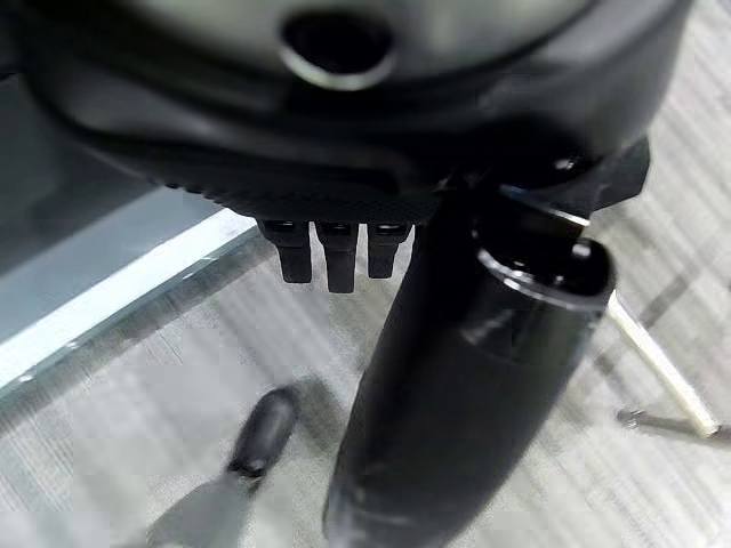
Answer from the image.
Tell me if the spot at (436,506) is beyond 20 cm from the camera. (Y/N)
N
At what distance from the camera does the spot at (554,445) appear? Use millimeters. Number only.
654
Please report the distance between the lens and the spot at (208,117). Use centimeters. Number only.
5.0
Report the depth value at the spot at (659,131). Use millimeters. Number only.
765
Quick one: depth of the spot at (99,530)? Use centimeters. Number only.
49.8
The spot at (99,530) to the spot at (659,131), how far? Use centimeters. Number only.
127.0
